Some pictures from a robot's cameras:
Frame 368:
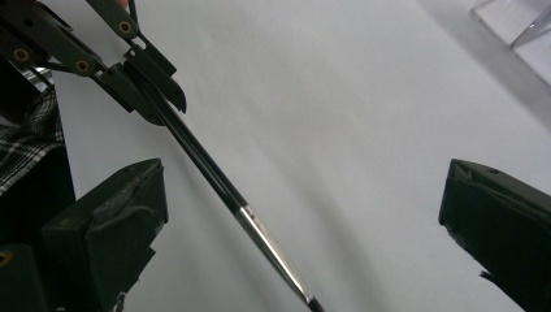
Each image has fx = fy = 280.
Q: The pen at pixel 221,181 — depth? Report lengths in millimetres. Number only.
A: 136
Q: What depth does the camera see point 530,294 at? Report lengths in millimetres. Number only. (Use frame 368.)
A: 63
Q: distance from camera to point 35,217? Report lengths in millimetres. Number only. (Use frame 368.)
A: 235
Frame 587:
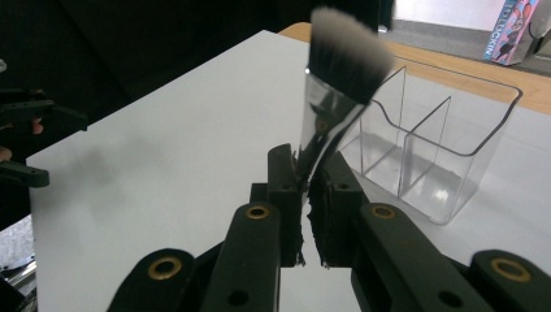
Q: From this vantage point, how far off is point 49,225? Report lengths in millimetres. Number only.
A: 346
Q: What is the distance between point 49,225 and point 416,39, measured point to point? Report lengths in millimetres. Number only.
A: 2017
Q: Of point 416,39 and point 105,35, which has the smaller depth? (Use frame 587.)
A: point 105,35
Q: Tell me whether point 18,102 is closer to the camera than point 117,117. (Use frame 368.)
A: no
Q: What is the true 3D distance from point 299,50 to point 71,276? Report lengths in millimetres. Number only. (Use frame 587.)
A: 460
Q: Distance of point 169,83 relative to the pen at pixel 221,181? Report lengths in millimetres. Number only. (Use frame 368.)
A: 58
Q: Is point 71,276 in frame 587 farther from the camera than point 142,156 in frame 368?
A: yes
